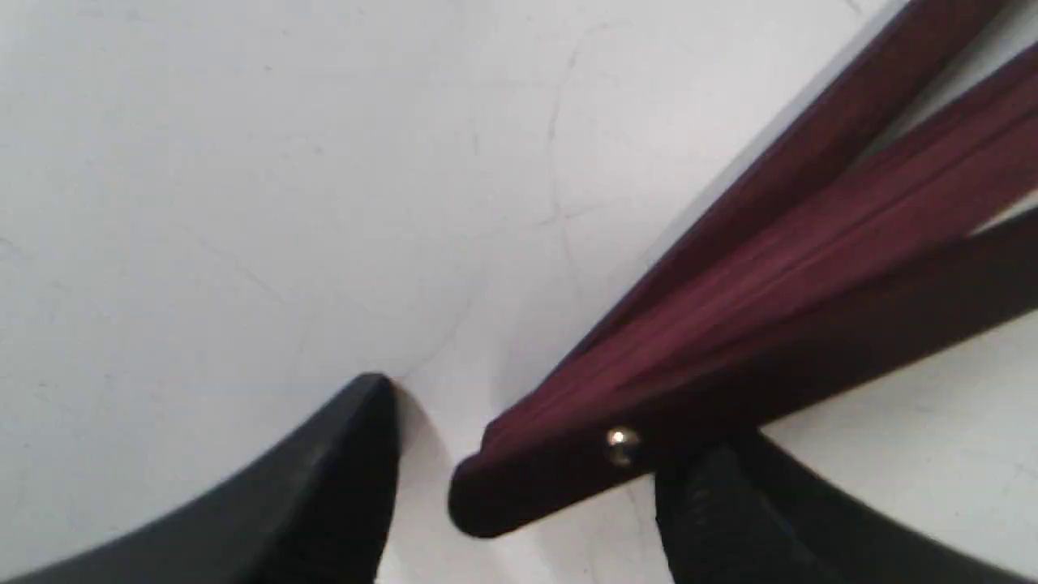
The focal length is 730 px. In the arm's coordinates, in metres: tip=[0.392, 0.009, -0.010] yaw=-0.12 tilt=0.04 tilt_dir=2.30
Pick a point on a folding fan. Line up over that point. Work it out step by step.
Folding fan: at (771, 268)
Going straight down, the gripper lands at: (524, 428)
Gap right in the picture ~ 0.030 m
Gap up in the picture ~ 0.036 m
Picture right, in the arm's axes = (cos(yaw), sin(yaw)) = (cos(-0.12), sin(-0.12)) = (0.993, -0.120)
Picture up, in the arm's axes = (-sin(yaw), cos(yaw)) = (0.120, 0.993)
Move = gap right * picture right + gap up * picture up = 0.030 * (0.993, -0.120) + 0.036 * (0.120, 0.993) = (0.034, 0.032) m
Target = tip + move = (0.392, 0.009) + (0.034, 0.032) = (0.426, 0.041) m
Distance to move = sqrt(0.034**2 + 0.032**2) = 0.047 m
Lined up before moving (within 0.02 m)? 0.047 >= 0.02, so no
